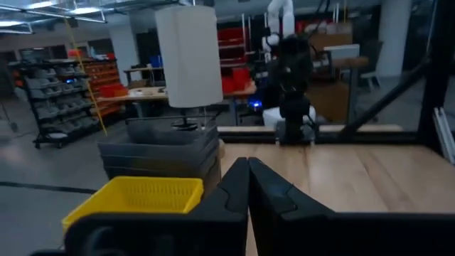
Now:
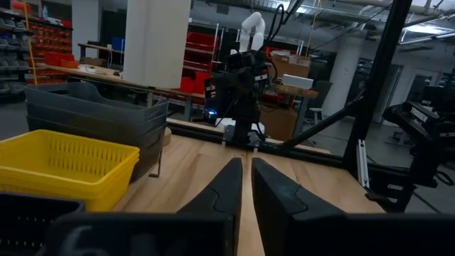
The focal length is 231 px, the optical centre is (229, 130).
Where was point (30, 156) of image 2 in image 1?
[115, 202]
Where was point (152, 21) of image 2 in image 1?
[184, 45]
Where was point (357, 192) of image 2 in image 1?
[444, 172]
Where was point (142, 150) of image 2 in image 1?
[204, 179]
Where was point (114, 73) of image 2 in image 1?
[158, 91]
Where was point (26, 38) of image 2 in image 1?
[84, 79]
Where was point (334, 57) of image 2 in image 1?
[379, 10]
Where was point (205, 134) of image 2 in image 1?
[256, 136]
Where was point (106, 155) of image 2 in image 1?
[174, 190]
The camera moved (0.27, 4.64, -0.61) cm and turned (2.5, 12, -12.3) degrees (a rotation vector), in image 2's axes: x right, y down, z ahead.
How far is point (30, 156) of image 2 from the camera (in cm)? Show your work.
Match in image 1: (115, 202)
Lens distortion: small
Corrected for the turn = (115, 202) rotated by (-2.5, -12, 12.3) degrees = (28, 189)
Disparity in y = 189 - 156 = 33 px
Pixels from centre = 189 - 130 = 59 px
Depth = (focal length * move down - pixels from centre * move ahead) / disparity = (231 * 4.64 - 59 * (-0.61)) / 33 = (1071.84 - (-35.99)) / 33 = 1107.83 / 33 = 33.6 cm
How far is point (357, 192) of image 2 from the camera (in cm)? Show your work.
Match in image 1: (444, 172)
Lens distortion: small
Corrected for the turn = (444, 172) rotated by (-2.5, -12, 12.3) degrees = (357, 210)
Disparity in y = 210 - 192 = 18 px
Pixels from centre = 210 - 130 = 80 px
Depth = (focal length * move down - pixels from centre * move ahead) / disparity = (231 * 4.64 - 80 * (-0.61)) / 18 = (1071.84 - (-48.8)) / 18 = 1120.64 / 18 = 62.3 cm
